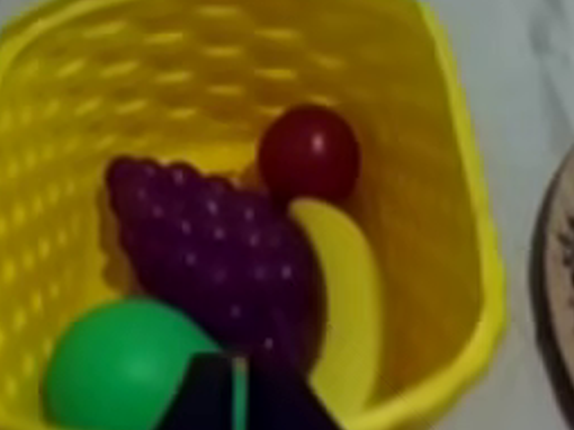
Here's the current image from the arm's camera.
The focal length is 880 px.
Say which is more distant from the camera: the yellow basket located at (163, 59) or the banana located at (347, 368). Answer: yellow basket
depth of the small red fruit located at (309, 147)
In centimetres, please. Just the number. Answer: 39.2
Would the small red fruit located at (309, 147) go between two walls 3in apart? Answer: Yes
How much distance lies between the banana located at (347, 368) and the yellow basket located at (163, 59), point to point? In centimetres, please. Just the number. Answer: 17.0
